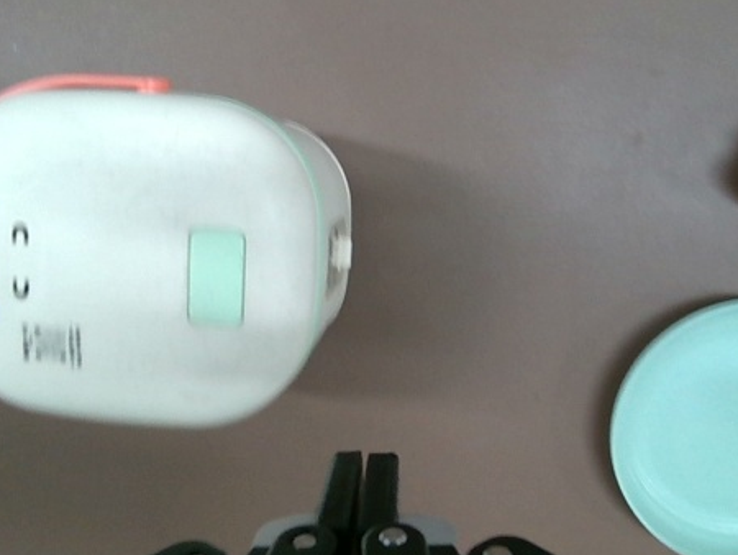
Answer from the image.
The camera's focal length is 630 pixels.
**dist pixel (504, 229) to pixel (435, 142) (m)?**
0.079 metres

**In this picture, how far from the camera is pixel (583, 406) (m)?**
0.463 metres

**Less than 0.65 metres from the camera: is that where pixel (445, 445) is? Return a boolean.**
True

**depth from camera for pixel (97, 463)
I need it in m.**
0.523 metres

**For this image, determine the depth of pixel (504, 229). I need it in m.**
0.449 metres

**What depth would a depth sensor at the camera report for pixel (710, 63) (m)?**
0.412 metres

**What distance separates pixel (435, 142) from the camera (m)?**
0.446 metres

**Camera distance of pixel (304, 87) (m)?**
0.451 metres

